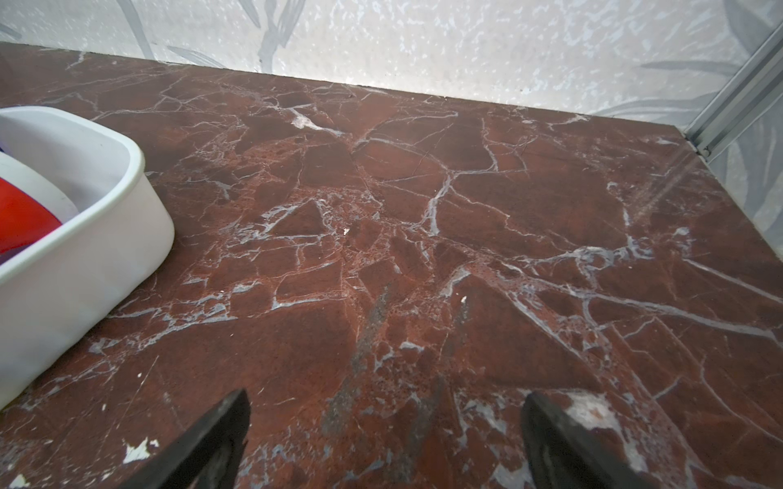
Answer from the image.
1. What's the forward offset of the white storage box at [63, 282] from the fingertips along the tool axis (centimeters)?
5.3 centimeters
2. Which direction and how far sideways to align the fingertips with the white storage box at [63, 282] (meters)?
0.162 meters left
